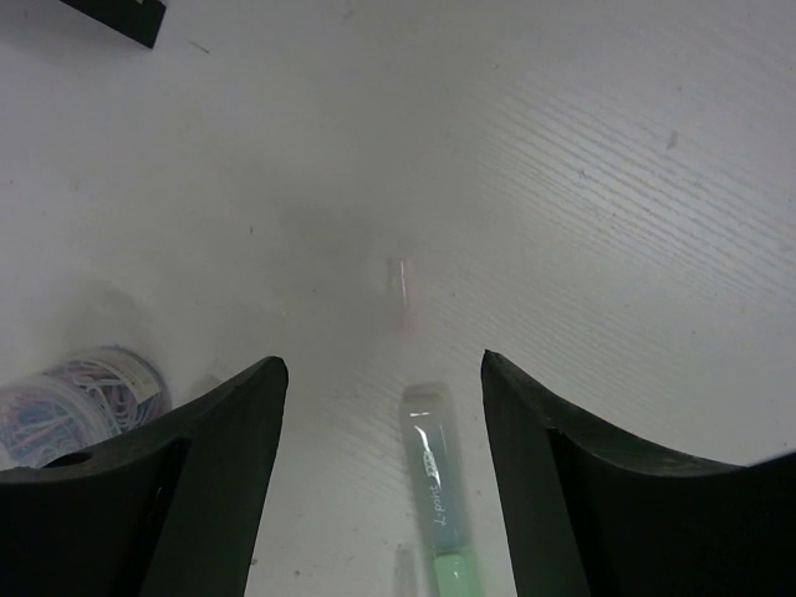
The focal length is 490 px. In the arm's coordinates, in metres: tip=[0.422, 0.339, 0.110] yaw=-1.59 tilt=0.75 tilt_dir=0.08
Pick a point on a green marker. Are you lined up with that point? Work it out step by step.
Green marker: pixel (427, 413)
Spot straight below the gripper: (404, 323)
Error right in the image ≈ 0.011 m
Error up in the image ≈ -0.043 m
Image right, in the arm's axes = (cos(yaw), sin(yaw)) = (cos(-1.59), sin(-1.59)) = (-0.019, -1.000)
Image up, in the arm's axes = (-sin(yaw), cos(yaw)) = (1.000, -0.019)
Move = error right × image right + error up × image up = 0.011 × (-0.019, -1.000) + (-0.043) × (1.000, -0.019) = (-0.043, -0.010) m
Goal = tip + move = (0.422, 0.339) + (-0.043, -0.010) = (0.379, 0.329) m
Length of the move = √((-0.043)² + (-0.010)²) = 0.044 m
Lined up (within 0.02 m)? 0.044 ≥ 0.02, so no
